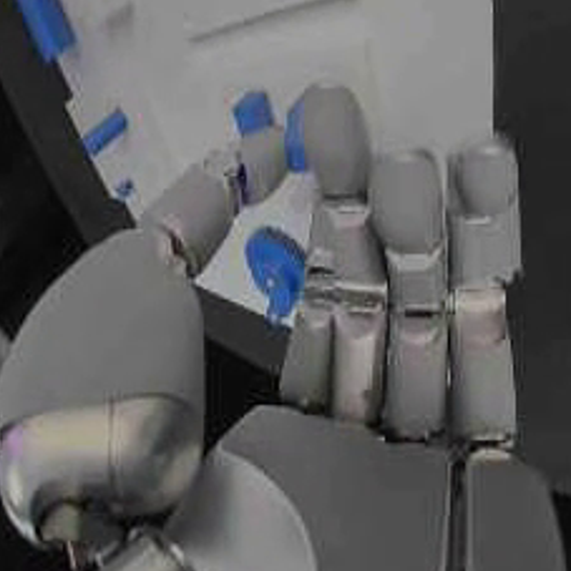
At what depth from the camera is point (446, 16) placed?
10.9 centimetres

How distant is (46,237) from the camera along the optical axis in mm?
737

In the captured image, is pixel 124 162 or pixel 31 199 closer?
pixel 124 162

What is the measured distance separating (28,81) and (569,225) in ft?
2.118

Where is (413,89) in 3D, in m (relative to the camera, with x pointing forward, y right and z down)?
(0.136, 0.059, -0.069)

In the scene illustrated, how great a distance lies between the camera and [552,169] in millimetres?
126

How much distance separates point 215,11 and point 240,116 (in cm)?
4.9

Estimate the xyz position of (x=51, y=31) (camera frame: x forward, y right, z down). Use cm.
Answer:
(21.8, -20.8, -17.3)

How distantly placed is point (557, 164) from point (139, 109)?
0.287 meters

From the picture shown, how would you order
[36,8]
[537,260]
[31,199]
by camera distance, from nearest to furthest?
[537,260] → [36,8] → [31,199]

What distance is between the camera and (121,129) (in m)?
0.251

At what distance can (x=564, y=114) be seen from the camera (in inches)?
4.26

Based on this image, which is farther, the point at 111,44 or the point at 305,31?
the point at 111,44

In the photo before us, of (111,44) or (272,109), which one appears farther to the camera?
(111,44)

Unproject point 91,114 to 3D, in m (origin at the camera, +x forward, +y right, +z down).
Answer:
(0.295, -0.202, -0.137)

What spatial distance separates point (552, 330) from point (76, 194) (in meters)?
0.719

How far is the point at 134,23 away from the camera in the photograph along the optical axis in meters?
0.194

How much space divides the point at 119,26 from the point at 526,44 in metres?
0.259

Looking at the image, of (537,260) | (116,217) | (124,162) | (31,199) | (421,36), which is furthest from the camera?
(31,199)

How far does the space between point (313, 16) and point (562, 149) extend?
0.415 ft

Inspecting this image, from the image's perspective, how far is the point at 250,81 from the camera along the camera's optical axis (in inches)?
6.68

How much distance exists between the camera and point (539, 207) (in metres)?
0.140

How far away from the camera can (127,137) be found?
0.898 ft
